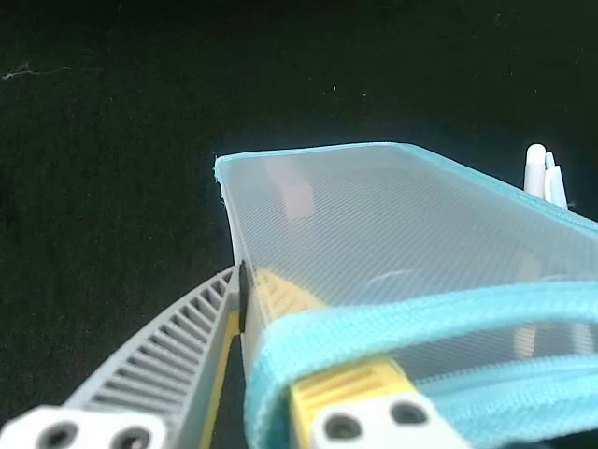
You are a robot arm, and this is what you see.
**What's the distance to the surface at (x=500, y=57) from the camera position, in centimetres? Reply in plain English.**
From where the picture was taken, the surface at (x=500, y=57) is about 35 centimetres away.

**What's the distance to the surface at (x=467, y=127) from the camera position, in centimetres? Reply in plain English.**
From where the picture was taken, the surface at (x=467, y=127) is about 34 centimetres away.

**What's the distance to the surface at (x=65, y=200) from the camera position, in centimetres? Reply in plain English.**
From where the picture was taken, the surface at (x=65, y=200) is about 33 centimetres away.

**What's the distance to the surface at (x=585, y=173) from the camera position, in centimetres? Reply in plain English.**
From where the picture was taken, the surface at (x=585, y=173) is about 32 centimetres away.

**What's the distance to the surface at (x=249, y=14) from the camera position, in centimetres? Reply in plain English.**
From where the picture was taken, the surface at (x=249, y=14) is about 37 centimetres away.

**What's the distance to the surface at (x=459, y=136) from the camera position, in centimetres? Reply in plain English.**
From where the picture was taken, the surface at (x=459, y=136) is about 33 centimetres away.

